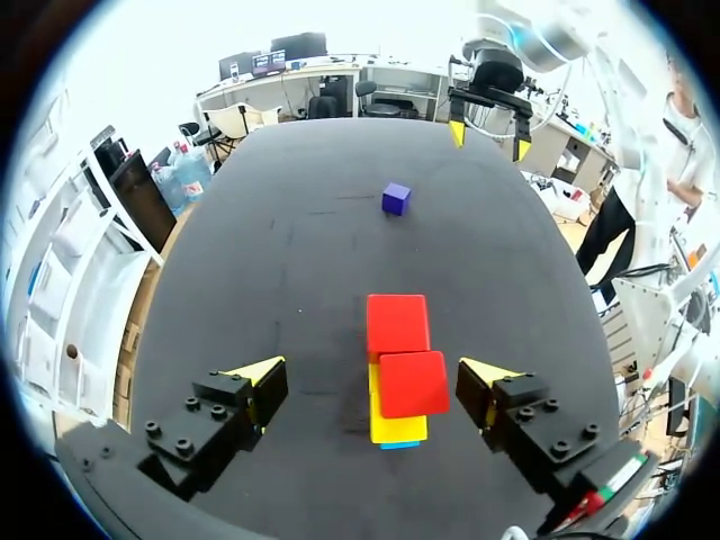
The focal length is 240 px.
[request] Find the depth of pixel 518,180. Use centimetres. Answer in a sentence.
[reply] Seen from the camera, pixel 518,180 lies at a depth of 42.2 centimetres.
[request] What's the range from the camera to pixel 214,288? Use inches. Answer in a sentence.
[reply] From the viewpoint of this photo, pixel 214,288 is 9.9 inches away.
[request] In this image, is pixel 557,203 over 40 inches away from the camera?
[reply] yes
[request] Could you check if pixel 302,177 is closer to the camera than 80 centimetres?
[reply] yes
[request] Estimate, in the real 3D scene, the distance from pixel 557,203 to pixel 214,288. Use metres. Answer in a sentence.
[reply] As the crow flies, pixel 557,203 to pixel 214,288 is 2.226 metres.
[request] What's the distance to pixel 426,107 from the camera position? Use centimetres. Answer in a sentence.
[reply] In this image, the depth of pixel 426,107 is roughly 225.7 centimetres.
